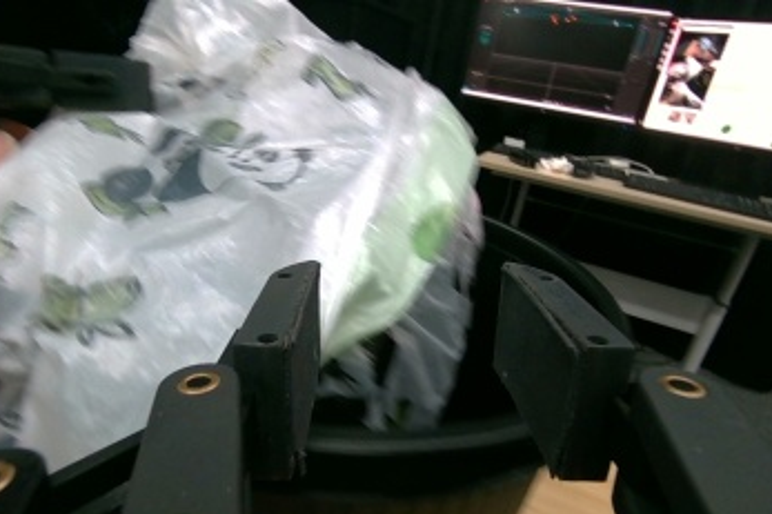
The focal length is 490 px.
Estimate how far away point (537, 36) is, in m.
1.657
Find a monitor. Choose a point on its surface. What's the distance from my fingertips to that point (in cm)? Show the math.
Where the fingertips would meet: at (406, 295), depth ≈ 11.2 cm
Monitor: at (563, 56), depth ≈ 164.6 cm
Ahead = object depth - fingertip depth = 164.6 - 11.2 = 153.4 cm
Right of the fingertips ≈ 66.0 cm
Down from the fingertips ≈ -72.6 cm
Distance = √(ahead² + right² + down²) = √(153.4² + 66.0² + (-72.6)²) = 182.1 cm
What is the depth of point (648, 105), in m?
1.595
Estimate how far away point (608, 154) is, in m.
1.832
